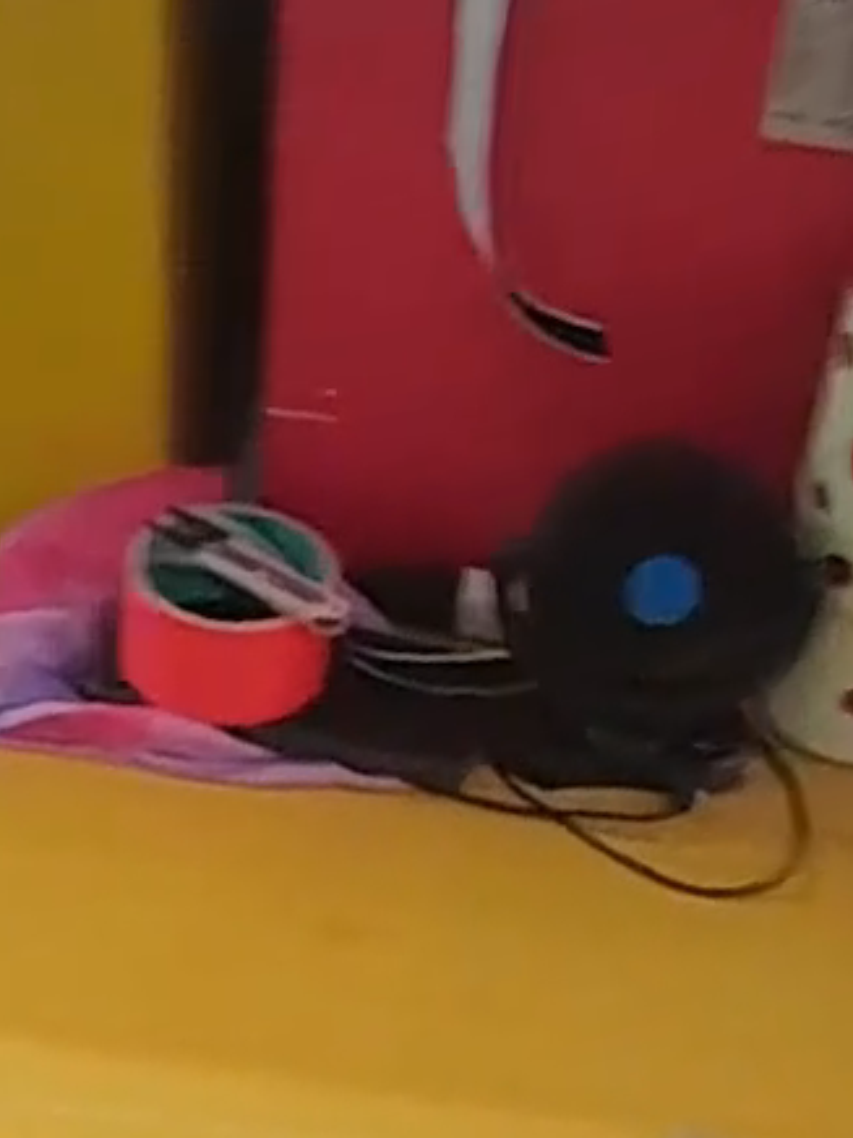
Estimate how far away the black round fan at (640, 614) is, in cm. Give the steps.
Edges: (743, 466), (564, 735)
True span ≈ 12.5 cm
Span in the image = sqrt((743 - 564)^2 + (735 - 466)^2) = 323 px
Focal length ≈ 1650 px
Distance from the camera = focal length * true span / span in the image = 1650 * 12.5 / 323 = 63.9 cm
